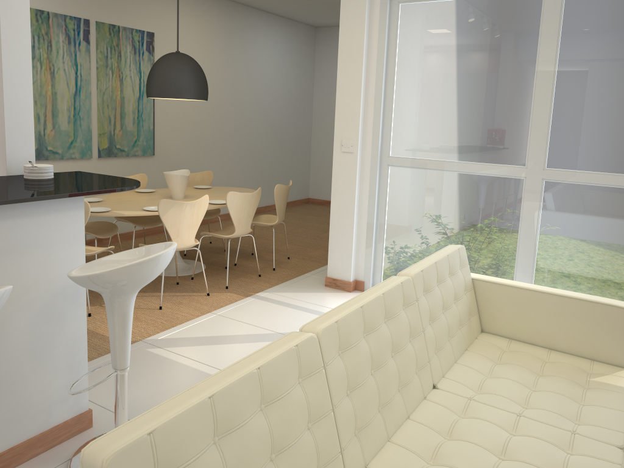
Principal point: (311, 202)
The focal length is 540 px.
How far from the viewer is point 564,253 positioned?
4.14 metres

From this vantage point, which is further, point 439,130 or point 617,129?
point 439,130

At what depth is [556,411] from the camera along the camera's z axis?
86.7 inches

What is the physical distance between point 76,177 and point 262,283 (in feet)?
8.41

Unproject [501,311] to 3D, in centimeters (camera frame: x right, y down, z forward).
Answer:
(103, 59, 293)

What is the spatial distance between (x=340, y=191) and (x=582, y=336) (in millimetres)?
2606

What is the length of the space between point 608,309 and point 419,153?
2.30 meters

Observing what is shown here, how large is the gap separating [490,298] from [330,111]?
712cm

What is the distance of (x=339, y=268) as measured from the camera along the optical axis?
5.05 m

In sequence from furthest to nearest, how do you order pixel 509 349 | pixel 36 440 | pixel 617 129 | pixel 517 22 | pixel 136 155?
1. pixel 136 155
2. pixel 517 22
3. pixel 617 129
4. pixel 509 349
5. pixel 36 440

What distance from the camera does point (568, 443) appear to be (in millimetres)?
1999

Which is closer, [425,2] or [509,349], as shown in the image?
[509,349]

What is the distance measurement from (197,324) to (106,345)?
0.68 m

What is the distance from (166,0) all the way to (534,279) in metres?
5.35

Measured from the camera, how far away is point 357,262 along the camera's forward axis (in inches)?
199

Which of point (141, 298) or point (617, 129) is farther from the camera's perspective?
point (141, 298)

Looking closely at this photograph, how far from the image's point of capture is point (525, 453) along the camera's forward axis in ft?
6.26

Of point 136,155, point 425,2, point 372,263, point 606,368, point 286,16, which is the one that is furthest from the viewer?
point 286,16

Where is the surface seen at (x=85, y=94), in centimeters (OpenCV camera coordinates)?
(-249, -118, 591)

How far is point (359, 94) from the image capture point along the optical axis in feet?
15.6

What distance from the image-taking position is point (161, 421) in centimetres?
116

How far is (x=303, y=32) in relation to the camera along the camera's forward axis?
368 inches

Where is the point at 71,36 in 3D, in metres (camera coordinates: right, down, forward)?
(-2.54, -1.74, 5.69)
